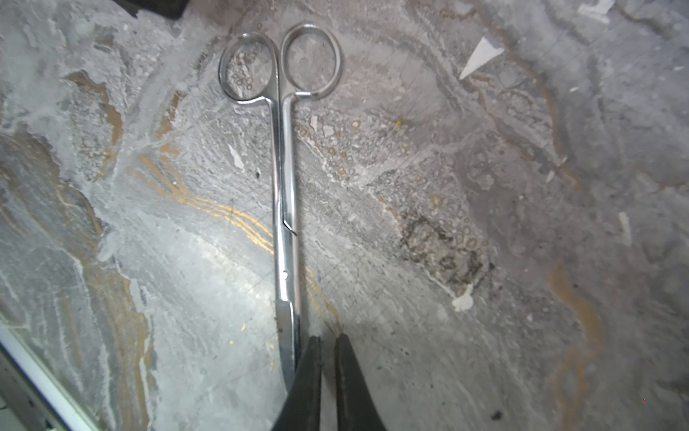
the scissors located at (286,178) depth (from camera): 0.105 metres
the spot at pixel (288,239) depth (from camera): 0.103 metres
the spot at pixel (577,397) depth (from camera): 0.090 metres
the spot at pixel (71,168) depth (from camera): 0.117 metres
